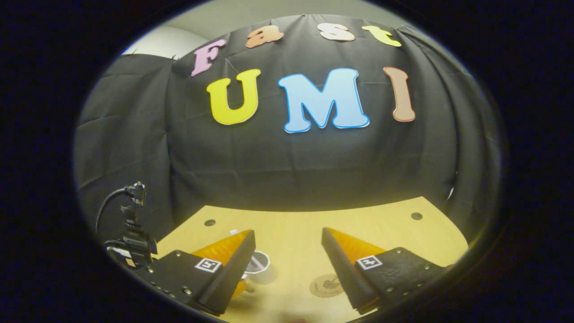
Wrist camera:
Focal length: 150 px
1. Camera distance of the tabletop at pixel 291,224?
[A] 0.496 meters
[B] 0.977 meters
[A] 0.496 meters
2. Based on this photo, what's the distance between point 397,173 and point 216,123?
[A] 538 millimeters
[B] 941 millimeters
[B] 941 millimeters
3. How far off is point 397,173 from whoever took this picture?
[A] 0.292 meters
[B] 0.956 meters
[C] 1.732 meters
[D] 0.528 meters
[D] 0.528 meters
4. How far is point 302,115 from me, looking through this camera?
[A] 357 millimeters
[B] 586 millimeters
[B] 586 millimeters
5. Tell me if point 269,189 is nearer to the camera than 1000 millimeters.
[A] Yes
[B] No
[A] Yes
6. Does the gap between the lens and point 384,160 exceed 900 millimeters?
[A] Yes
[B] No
[B] No
